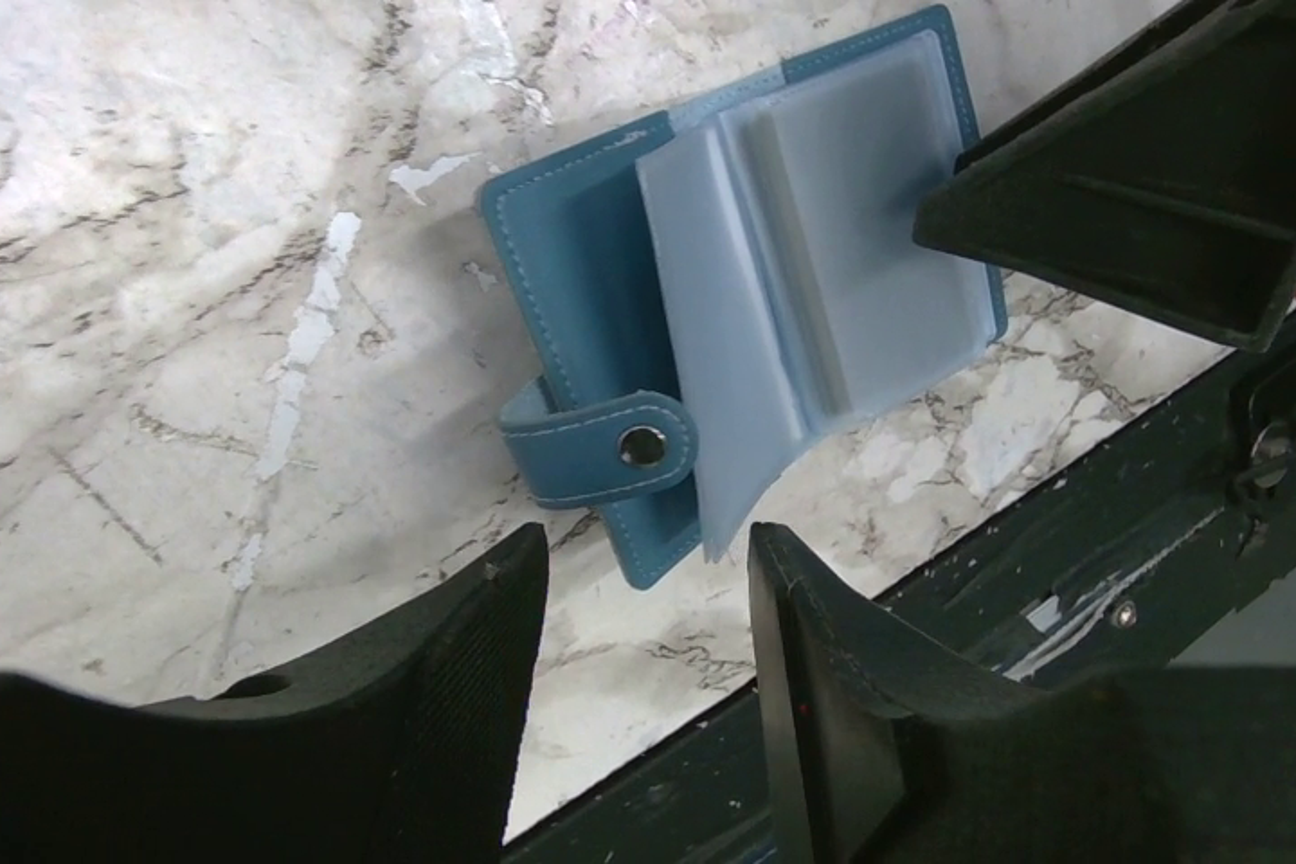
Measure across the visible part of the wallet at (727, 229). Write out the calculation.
Physical size ≈ 9.9 cm
Edge pixels: (679, 107), (813, 443)
Size in the image = √((813 - 679)² + (443 - 107)²) = 362 px
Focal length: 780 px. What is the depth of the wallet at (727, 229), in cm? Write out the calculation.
Distance from the camera = focal length · physical size / size in the image = 780 · 9.9 / 362 = 21.3 cm
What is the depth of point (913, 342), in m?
0.231
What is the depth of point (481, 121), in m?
0.180
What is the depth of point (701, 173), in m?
0.191
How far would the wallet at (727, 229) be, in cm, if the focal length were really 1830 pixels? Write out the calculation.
Distance from the camera = focal length · physical size / size in the image = 1830 · 9.9 / 362 = 50.0 cm
